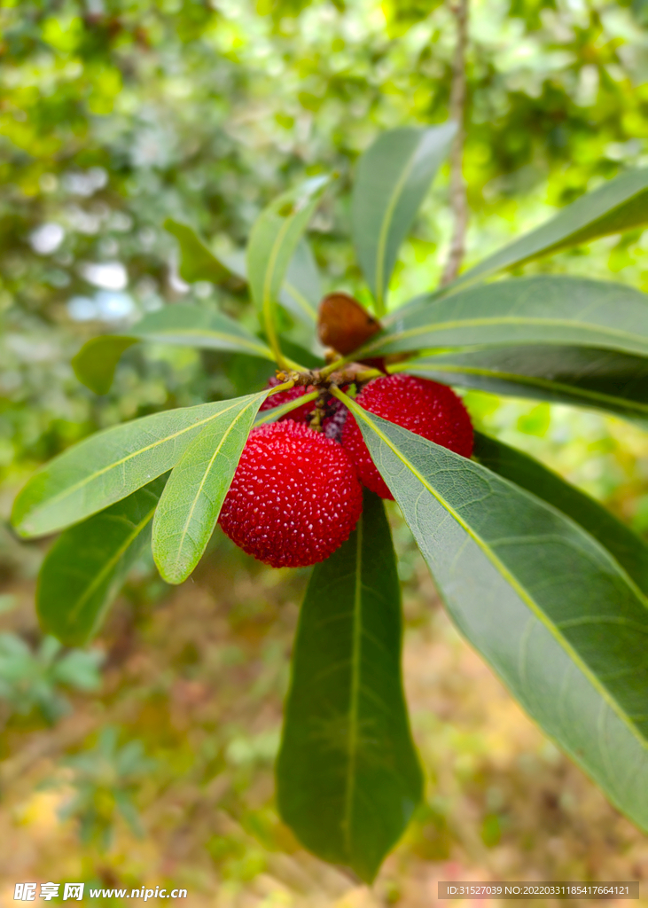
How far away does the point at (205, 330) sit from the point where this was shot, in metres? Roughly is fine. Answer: Approx. 0.15 m
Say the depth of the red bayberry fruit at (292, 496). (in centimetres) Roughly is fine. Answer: Approx. 10 cm
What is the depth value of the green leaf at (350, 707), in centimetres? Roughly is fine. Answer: Approx. 13 cm
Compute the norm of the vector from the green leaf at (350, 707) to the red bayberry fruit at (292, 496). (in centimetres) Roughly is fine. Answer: Approx. 6 cm
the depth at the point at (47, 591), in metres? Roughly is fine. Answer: Approx. 0.13 m
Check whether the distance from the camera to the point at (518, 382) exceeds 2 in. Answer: Yes
